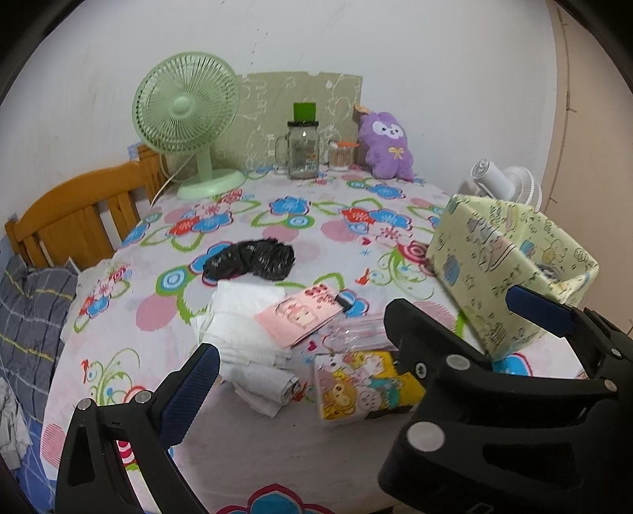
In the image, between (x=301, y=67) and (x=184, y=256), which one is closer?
(x=184, y=256)

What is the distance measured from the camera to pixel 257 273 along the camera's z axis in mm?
260

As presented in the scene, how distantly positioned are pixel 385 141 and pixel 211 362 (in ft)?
2.015

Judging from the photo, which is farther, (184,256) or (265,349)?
(184,256)

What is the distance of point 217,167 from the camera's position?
0.589m

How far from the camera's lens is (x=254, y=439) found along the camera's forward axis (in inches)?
5.34

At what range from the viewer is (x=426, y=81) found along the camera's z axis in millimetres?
517

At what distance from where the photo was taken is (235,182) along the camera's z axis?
50.4 centimetres

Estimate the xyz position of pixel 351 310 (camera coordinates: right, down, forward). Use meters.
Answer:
(0.031, 0.033, 0.232)

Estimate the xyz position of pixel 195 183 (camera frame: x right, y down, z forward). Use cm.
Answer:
(-28.8, -21.6, 48.3)

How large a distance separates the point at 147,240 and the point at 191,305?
0.206 m

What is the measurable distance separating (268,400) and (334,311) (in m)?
0.098

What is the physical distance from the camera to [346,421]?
0.137 metres

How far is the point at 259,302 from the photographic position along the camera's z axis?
0.212 m

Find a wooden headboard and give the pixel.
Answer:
(79,214)

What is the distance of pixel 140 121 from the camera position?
0.967 ft

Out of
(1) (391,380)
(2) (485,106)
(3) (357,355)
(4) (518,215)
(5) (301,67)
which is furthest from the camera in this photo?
(2) (485,106)

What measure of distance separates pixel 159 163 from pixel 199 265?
0.455 meters
